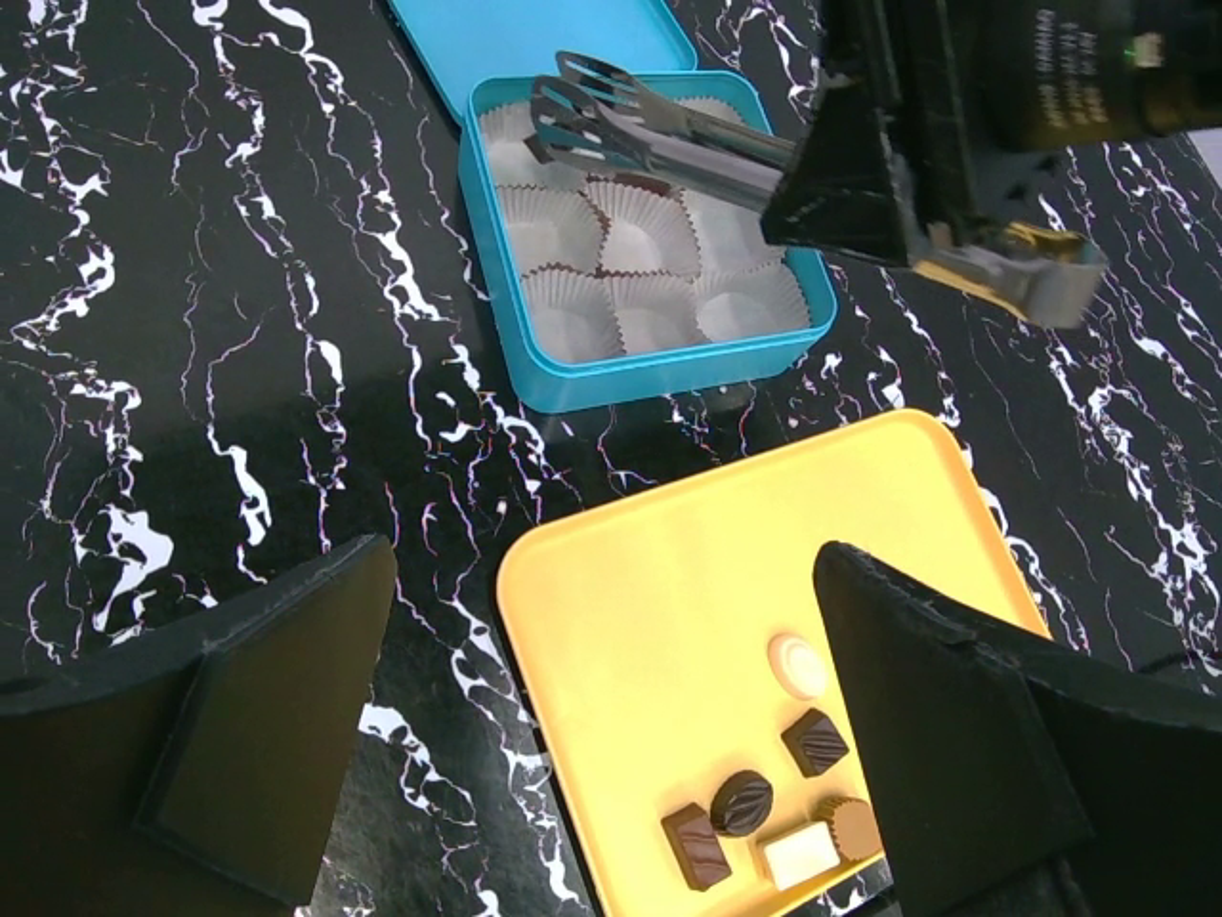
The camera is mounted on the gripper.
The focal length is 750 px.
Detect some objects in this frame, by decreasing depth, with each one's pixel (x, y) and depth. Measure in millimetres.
- blue box: [482, 56], 486 mm
- white paper candy cup: [711, 106], 479 mm
- white paper candy cup: [768, 298], 471 mm
- white paper candy cup: [648, 232], 460 mm
- white paper candy cup: [505, 130], 451 mm
- white paper candy cup: [543, 226], 445 mm
- white paper candy cup: [653, 314], 443 mm
- white paper candy cup: [569, 312], 433 mm
- white chocolate candy: [795, 663], 406 mm
- yellow tray: [640, 629], 396 mm
- dark chocolate candy: [816, 744], 387 mm
- dark chocolate candy: [743, 803], 369 mm
- white chocolate candy: [795, 858], 365 mm
- dark chocolate candy: [690, 831], 358 mm

